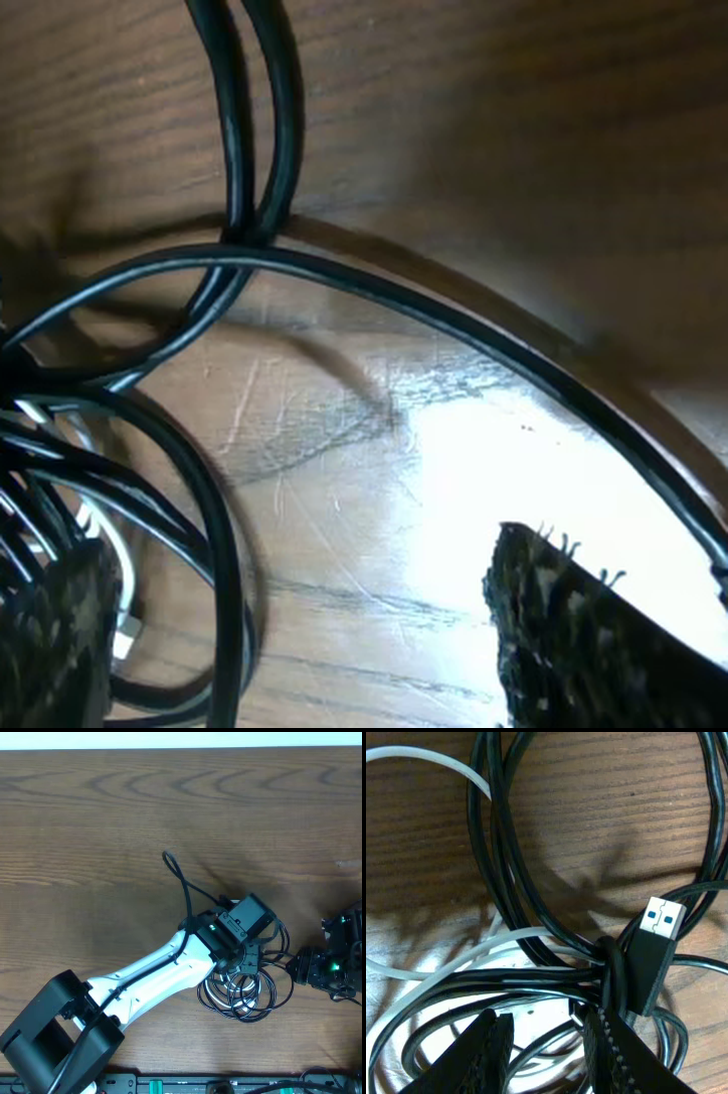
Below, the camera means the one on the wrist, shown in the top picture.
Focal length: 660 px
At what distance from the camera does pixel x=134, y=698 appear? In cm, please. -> 18.8 cm.
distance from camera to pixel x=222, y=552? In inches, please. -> 5.8 in.
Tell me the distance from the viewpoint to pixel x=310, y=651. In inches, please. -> 6.2 in.
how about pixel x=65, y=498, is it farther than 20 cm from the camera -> No.
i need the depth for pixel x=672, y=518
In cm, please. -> 11.8 cm.
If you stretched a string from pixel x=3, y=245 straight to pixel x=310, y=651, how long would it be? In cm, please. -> 12.5 cm.
